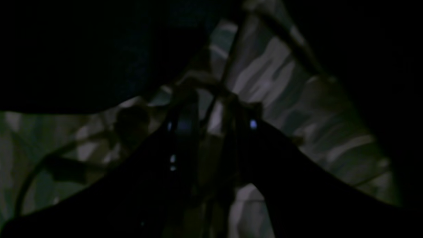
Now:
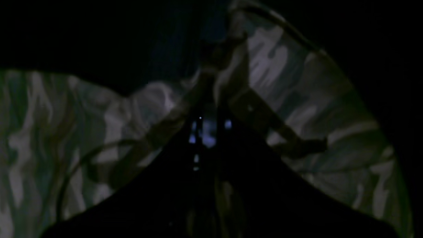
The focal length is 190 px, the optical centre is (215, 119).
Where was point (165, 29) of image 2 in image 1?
[120, 30]
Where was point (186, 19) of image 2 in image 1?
[145, 14]
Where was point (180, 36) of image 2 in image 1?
[140, 37]
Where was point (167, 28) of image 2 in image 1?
[123, 28]
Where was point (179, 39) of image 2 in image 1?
[140, 40]
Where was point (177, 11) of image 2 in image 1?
[133, 6]
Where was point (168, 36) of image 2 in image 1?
[126, 38]
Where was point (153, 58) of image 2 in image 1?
[110, 68]
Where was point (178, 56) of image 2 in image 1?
[142, 62]
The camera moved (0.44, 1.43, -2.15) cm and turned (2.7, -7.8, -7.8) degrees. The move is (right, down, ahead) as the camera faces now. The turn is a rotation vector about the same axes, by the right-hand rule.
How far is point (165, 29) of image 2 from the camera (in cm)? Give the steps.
Match in image 1: (120, 30)
Lens distortion: small
Without the rotation = (120, 30) rotated by (-2.7, 7.8, 7.8) degrees = (163, 35)
Shift in y = 35 - 29 = 6 px, too small to triangulate
Depth by eye ~ 15.9 cm
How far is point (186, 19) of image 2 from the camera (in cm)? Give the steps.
Match in image 1: (145, 14)
Lens distortion: small
Without the rotation = (145, 14) rotated by (-2.7, 7.8, 7.8) degrees = (188, 22)
Shift in y = 22 - 19 = 3 px, too small to triangulate
Depth by eye ~ 16.2 cm
